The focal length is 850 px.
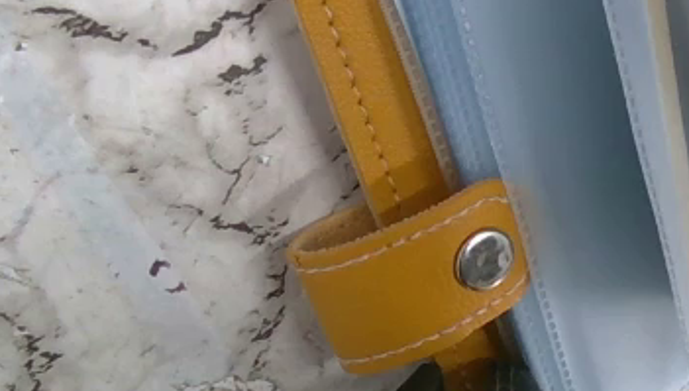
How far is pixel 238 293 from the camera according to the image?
13.5 centimetres

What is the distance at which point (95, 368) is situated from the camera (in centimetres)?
13.1

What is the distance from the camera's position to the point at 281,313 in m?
0.138

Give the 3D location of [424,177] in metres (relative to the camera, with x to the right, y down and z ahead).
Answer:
(0.012, -0.003, 0.128)

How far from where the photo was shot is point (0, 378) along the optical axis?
0.128 metres

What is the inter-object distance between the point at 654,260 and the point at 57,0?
0.097 m

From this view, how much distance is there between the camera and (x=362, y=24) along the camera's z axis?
0.394 feet

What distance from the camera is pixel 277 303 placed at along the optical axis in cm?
13.7

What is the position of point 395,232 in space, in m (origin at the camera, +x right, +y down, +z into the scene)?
(0.008, 0.005, 0.121)

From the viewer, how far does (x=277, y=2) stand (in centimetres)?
12.6

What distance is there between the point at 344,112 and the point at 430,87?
0.042 ft

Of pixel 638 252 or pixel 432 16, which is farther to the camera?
pixel 638 252

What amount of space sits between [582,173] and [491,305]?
0.083ft

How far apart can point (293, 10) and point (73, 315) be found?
53 mm

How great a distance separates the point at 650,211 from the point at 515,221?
0.028m

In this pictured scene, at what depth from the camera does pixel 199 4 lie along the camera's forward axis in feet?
0.405

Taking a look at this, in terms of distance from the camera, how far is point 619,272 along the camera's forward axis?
138mm

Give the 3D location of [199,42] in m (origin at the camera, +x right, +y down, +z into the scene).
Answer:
(-0.019, -0.021, 0.125)
